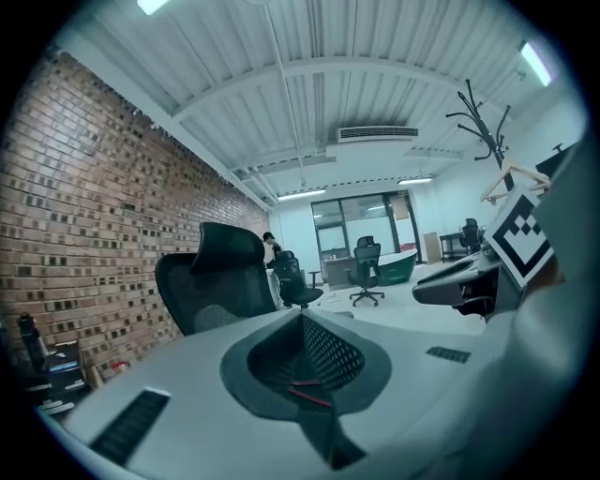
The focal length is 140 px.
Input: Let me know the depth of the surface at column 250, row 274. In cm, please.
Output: 92.9 cm
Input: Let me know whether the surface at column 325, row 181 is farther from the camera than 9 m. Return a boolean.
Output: False
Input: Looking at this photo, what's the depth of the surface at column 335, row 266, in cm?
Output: 541.9 cm
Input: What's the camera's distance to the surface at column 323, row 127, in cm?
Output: 308.5 cm
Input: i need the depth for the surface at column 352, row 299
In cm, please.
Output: 404.5 cm
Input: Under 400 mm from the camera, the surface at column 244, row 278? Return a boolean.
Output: False
